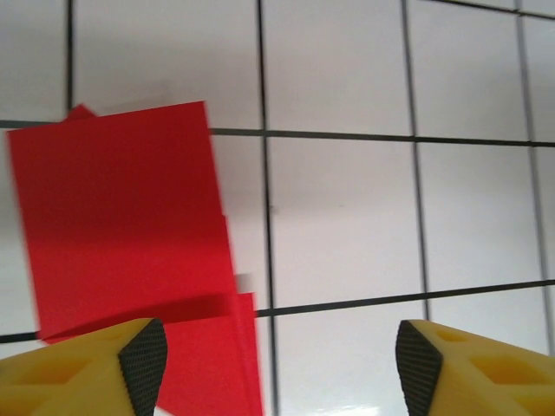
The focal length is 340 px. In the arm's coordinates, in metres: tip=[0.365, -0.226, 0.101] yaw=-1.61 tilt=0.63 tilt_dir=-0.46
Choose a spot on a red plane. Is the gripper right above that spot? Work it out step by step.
Red plane: pixel (121, 217)
Where the gripper would land: (230, 293)
Offset right in the picture: about -0.055 m
Offset up in the picture: about 0.039 m
Picture right, in the arm's axes = (cos(yaw), sin(yaw)) = (cos(-1.61), sin(-1.61)) = (-0.039, -0.999)
Picture up, in the arm's axes = (-sin(yaw), cos(yaw)) = (0.999, -0.039)
Move = offset right * picture right + offset up * picture up = -0.055 * (-0.039, -0.999) + 0.039 * (0.999, -0.039) = (0.041, 0.053) m
Target = tip + move = (0.365, -0.226) + (0.041, 0.053) = (0.406, -0.173) m
Length of the move = sqrt(0.041^2 + 0.053^2) = 0.067 m
Lined up (within 0.02 m)? 0.067 >= 0.02, so no
